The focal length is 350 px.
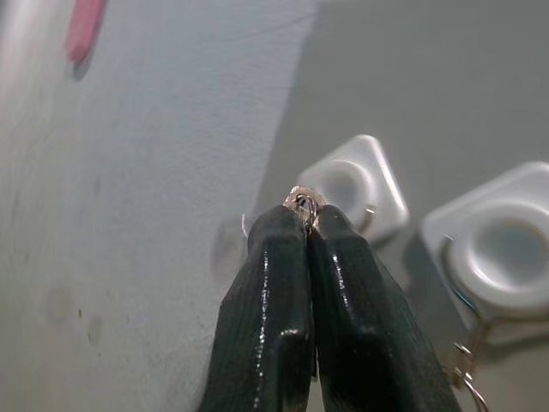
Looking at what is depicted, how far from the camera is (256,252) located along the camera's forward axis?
0.072m

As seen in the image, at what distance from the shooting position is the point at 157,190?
0.881 ft

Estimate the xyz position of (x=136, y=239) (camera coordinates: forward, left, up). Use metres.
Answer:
(0.277, 0.111, -0.028)

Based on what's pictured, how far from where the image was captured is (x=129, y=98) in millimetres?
343

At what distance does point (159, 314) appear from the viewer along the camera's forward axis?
235 millimetres

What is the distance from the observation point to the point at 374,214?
127 millimetres

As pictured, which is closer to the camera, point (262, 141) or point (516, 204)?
point (516, 204)

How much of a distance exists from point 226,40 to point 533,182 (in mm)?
208

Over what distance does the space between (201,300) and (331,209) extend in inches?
5.24

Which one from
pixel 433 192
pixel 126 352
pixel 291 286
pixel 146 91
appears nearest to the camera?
pixel 291 286

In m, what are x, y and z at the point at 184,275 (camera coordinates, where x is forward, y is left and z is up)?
(0.223, 0.059, -0.046)

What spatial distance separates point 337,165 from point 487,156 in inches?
2.07

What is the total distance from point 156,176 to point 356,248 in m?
0.232

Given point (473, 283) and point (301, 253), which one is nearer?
point (301, 253)

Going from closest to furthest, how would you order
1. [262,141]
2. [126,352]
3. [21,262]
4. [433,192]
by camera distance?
[433,192] → [262,141] → [126,352] → [21,262]

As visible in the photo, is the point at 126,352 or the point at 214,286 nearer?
the point at 214,286

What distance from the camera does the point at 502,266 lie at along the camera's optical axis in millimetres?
98

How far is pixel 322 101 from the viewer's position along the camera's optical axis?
16.8 centimetres

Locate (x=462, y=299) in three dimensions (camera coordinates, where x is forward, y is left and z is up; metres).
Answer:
(0.107, -0.057, -0.029)

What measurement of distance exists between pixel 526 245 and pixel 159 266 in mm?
216

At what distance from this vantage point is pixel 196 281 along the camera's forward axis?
0.699 ft

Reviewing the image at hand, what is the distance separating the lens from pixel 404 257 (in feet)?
0.405

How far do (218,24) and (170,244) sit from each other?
0.162 metres
